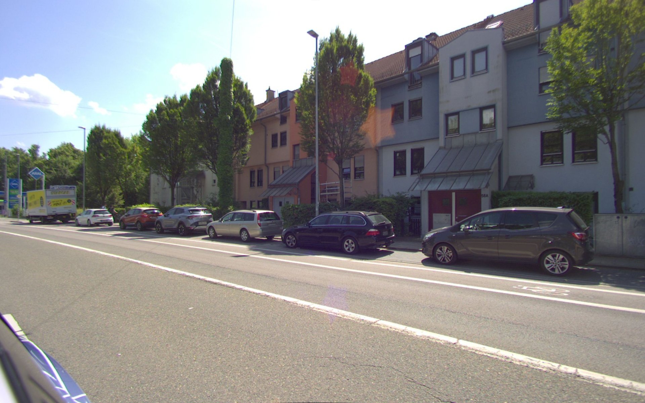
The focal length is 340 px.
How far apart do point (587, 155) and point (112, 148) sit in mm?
38370

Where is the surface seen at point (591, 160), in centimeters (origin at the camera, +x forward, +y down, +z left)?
(1354, -156, -1108)

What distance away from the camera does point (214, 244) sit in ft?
48.3

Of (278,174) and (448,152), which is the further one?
(278,174)

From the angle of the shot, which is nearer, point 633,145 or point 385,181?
point 633,145

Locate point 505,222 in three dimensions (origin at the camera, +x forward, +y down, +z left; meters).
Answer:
(8.64, 0.55, -4.85)

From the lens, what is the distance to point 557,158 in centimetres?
1487

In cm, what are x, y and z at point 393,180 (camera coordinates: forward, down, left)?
(1996, -115, -453)

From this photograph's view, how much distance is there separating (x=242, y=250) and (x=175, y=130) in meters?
19.6

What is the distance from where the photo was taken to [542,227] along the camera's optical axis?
8107mm

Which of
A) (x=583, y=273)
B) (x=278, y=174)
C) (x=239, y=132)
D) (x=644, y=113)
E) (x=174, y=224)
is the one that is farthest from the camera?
(x=278, y=174)

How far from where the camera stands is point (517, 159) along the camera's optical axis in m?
15.4

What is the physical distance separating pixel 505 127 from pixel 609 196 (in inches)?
186

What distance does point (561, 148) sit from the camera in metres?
14.3

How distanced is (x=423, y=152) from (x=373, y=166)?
332 centimetres

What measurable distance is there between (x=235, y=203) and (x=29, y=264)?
20.2 meters

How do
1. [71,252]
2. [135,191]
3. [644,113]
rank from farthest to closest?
[135,191], [644,113], [71,252]

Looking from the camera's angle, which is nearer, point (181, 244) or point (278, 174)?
point (181, 244)

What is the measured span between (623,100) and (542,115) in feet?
11.4

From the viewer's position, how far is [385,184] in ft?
66.8

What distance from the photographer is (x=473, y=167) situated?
46.2 ft

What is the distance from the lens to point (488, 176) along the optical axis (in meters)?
13.5

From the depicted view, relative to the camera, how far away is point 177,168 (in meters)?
29.7
